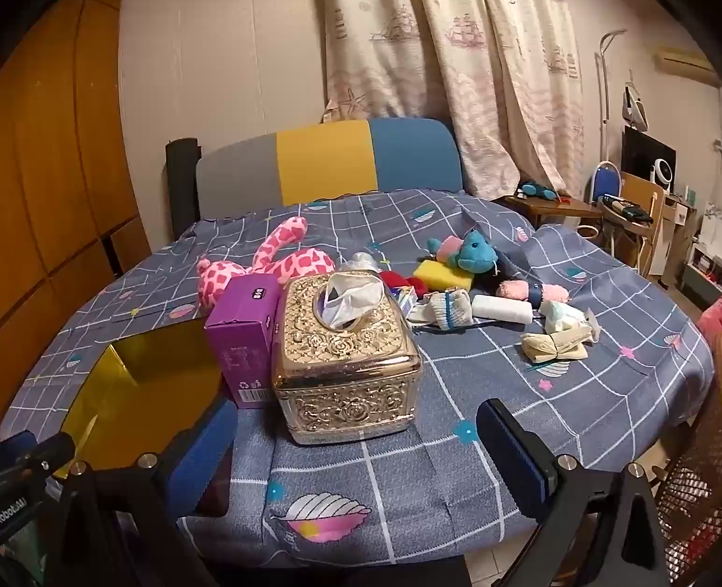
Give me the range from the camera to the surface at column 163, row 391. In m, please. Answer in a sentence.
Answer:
The camera sees the surface at column 163, row 391 at a depth of 0.317m.
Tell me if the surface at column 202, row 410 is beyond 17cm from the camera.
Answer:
yes
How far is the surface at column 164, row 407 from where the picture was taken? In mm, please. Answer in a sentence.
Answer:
The distance between the lens and the surface at column 164, row 407 is 291mm.
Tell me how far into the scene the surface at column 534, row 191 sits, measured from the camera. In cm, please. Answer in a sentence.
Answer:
The surface at column 534, row 191 has a depth from the camera of 104.5cm.
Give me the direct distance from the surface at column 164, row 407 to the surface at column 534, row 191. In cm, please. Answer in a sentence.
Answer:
As the crow flies, the surface at column 164, row 407 to the surface at column 534, row 191 is 140.9cm.
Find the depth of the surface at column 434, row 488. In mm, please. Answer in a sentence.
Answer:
From the viewpoint of this photo, the surface at column 434, row 488 is 198mm away.
